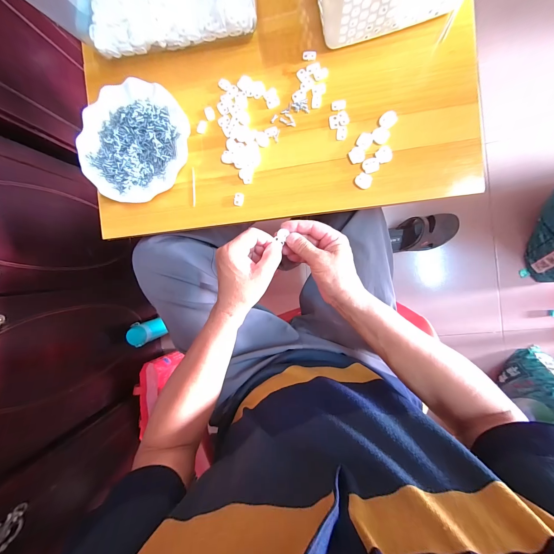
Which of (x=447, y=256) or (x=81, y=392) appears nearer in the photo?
(x=81, y=392)

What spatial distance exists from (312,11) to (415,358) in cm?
50.8

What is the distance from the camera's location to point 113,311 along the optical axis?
0.72 meters

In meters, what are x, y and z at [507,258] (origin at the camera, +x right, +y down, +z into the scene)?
(0.717, -0.058, 0.770)

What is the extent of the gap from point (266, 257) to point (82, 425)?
25.85 inches

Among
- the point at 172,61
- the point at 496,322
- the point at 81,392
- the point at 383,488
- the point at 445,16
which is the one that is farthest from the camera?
the point at 496,322

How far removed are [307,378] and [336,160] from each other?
0.32m

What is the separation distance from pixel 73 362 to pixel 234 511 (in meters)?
0.62

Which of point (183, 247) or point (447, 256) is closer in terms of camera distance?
point (183, 247)

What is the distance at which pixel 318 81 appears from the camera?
1.197ft

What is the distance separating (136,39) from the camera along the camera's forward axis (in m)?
0.38

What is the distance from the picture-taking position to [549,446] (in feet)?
0.74

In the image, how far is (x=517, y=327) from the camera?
0.78 meters

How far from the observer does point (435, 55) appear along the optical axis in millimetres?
342

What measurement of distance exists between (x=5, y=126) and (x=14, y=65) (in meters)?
0.15

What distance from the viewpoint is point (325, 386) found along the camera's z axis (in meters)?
0.34

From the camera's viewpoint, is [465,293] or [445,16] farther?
[465,293]

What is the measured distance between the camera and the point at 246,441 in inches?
11.55

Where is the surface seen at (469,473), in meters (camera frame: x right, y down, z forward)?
(0.160, 0.164, 0.206)

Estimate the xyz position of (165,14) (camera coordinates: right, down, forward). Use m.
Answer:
(-0.164, -0.387, 0.364)

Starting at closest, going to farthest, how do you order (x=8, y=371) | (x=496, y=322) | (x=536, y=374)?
(x=8, y=371) < (x=536, y=374) < (x=496, y=322)

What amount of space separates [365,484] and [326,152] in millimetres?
396

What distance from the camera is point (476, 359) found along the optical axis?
2.888ft
